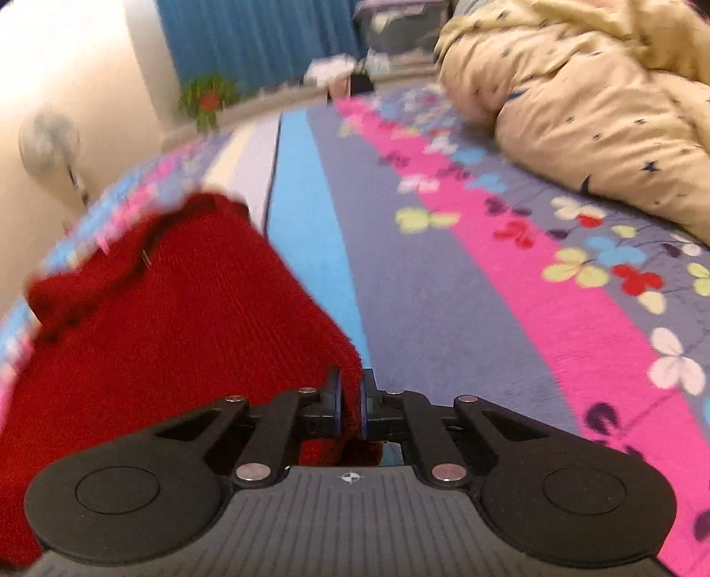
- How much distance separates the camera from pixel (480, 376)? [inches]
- About 8.6 in
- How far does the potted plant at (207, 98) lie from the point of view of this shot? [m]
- About 1.652 m
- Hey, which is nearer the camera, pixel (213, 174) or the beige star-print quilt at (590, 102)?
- The beige star-print quilt at (590, 102)
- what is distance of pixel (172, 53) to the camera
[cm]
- About 170.2 cm
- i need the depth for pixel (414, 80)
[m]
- About 1.600 m
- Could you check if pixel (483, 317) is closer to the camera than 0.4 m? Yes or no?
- Yes
